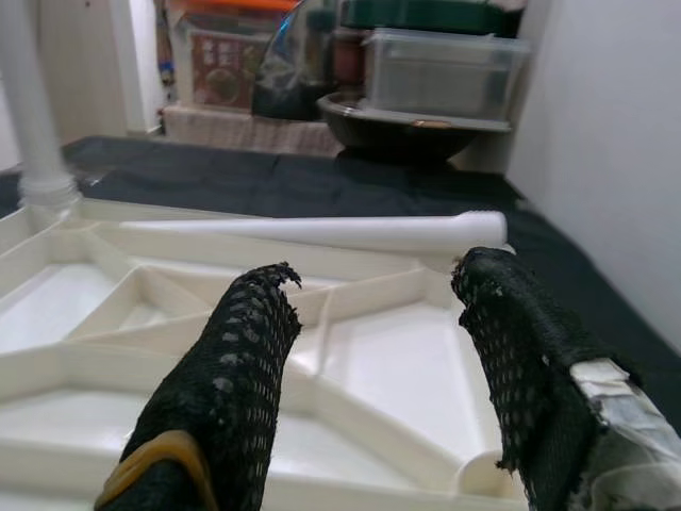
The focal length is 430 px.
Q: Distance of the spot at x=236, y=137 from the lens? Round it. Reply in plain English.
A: 114 cm or so.
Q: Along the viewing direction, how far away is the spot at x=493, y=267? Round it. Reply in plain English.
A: Estimated at 8 cm.
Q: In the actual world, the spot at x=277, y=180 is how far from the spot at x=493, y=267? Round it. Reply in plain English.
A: That's roughly 65 cm.
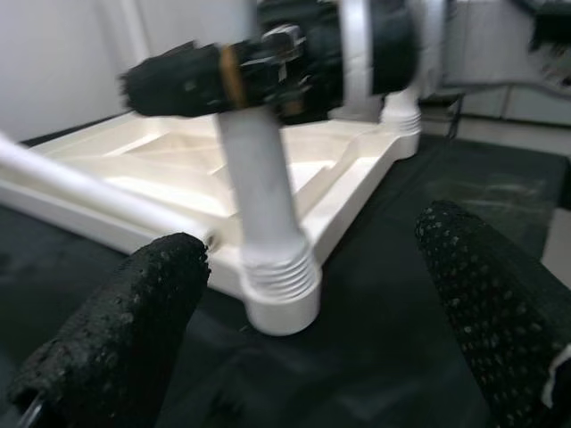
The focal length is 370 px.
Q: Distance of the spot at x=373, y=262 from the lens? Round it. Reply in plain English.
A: 33 cm or so.
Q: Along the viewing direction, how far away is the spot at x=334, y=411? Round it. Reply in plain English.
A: Estimated at 21 cm.
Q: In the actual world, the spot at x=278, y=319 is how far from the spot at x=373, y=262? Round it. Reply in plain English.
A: That's roughly 12 cm.
